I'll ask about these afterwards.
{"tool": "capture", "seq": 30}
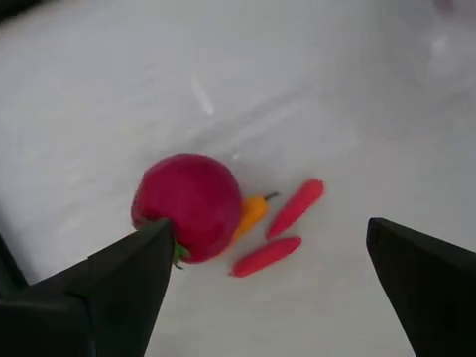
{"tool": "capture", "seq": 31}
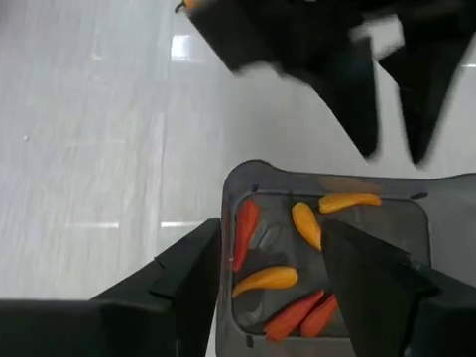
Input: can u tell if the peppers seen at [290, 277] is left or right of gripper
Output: right
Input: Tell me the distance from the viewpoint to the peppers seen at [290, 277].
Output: 26.1 cm
